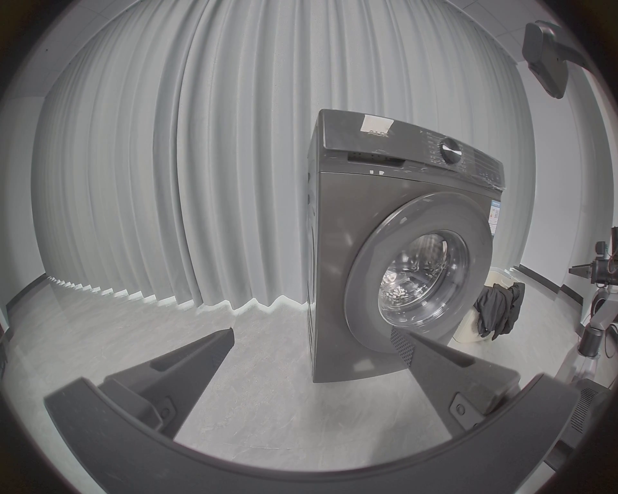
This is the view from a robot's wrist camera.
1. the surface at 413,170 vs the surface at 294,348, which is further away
The surface at 294,348.
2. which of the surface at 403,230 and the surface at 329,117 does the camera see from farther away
The surface at 403,230.
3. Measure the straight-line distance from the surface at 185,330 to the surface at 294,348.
Approx. 618 millimetres.
